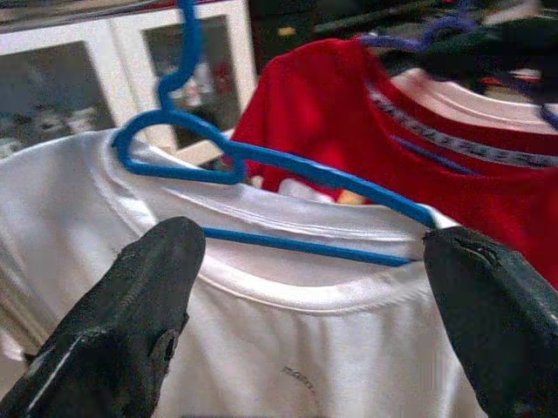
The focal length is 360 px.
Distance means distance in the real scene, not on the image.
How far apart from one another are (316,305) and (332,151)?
0.185 metres

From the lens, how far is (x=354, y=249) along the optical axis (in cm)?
19.6

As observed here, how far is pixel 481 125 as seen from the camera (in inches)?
11.70

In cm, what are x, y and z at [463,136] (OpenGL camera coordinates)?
(15.5, 6.3, -30.3)

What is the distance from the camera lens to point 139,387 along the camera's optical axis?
0.222ft

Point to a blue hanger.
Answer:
(263, 158)

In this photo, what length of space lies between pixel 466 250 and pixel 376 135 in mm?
256

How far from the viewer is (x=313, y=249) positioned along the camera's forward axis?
7.83 inches

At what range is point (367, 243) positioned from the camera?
19.3cm

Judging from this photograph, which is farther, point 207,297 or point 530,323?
point 207,297

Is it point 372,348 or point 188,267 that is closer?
point 188,267

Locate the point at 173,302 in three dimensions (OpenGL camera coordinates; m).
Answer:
(-0.025, -0.022, -0.082)

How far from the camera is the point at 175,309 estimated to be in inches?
3.25

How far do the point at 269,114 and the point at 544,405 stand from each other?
0.333m

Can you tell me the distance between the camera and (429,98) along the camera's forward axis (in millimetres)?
314

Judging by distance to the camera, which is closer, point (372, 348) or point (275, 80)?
point (372, 348)

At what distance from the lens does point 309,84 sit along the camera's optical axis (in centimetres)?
34.7

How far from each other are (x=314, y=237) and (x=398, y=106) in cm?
18.6
